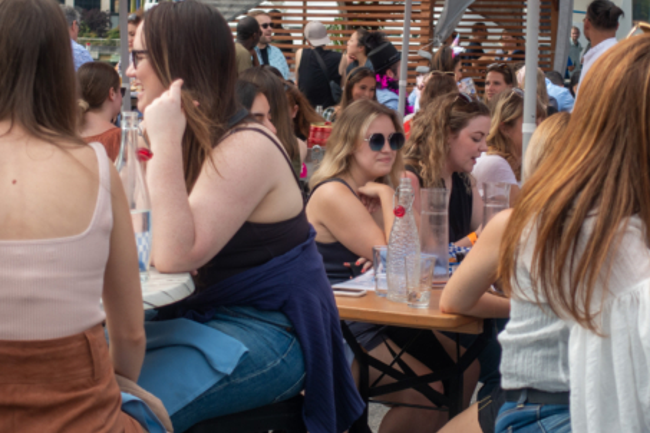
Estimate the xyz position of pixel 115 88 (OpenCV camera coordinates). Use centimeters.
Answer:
(-122, -75, 567)

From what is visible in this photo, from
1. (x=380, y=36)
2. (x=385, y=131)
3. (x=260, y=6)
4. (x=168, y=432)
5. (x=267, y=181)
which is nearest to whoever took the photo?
(x=168, y=432)

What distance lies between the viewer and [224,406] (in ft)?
8.90

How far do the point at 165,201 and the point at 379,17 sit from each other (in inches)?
394

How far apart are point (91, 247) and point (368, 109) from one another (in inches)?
88.3

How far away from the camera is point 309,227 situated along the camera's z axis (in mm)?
3070

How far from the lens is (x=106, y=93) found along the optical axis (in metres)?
5.58

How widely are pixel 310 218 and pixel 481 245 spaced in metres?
1.34

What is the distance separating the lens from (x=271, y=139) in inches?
115

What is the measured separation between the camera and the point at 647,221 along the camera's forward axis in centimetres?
233

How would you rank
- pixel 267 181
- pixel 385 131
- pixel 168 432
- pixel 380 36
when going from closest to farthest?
pixel 168 432
pixel 267 181
pixel 385 131
pixel 380 36

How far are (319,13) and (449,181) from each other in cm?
829

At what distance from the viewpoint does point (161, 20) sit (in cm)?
293

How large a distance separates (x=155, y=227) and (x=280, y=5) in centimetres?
1029

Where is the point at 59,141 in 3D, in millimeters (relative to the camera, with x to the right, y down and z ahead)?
(-573, -163, 2109)

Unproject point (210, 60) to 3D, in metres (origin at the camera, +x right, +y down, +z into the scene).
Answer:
(-0.35, -0.47, 2.96)

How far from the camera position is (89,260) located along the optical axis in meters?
2.07

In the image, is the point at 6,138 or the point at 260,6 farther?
the point at 260,6

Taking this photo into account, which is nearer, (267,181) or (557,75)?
(267,181)

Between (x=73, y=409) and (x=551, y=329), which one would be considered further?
(x=551, y=329)

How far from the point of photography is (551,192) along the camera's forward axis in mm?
2368

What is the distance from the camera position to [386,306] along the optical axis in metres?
3.26

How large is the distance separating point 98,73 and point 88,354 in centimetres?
376
